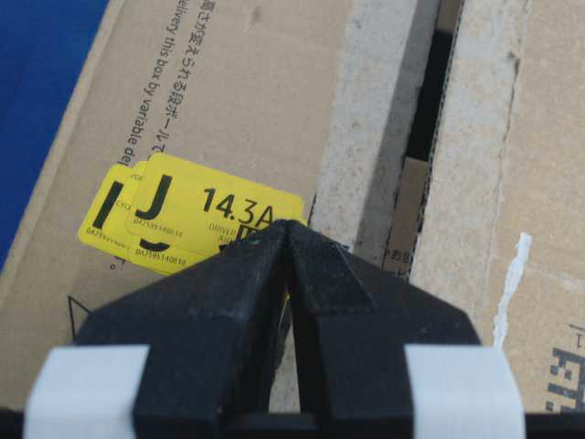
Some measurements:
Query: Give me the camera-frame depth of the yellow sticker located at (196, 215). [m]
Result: 0.191
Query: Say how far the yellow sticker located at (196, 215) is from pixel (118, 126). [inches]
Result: 1.6
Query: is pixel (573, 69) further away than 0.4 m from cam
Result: No
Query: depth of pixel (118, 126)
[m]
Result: 0.194
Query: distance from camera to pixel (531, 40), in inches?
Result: 8.6
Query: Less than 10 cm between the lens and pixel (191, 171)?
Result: No
